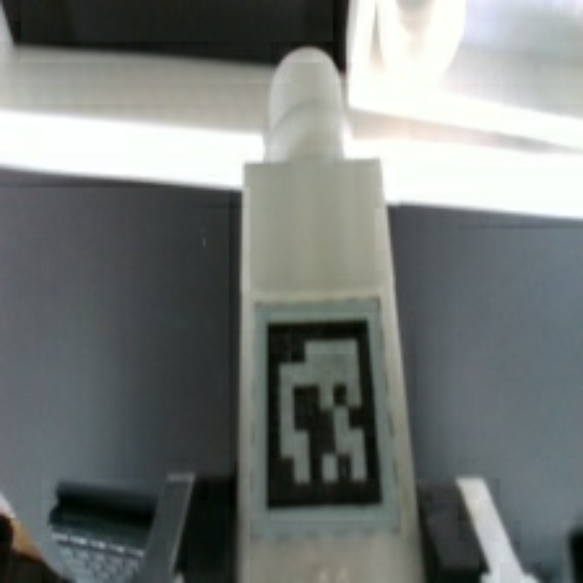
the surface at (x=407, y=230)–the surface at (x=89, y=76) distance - 7.2 in
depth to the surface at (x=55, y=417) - 15.1 in
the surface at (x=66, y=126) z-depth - 7.8 in
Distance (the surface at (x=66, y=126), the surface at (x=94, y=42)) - 1.2 in
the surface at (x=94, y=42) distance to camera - 8.3 in
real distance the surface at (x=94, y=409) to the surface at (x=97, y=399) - 0.4 in
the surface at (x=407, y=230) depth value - 10.0 in
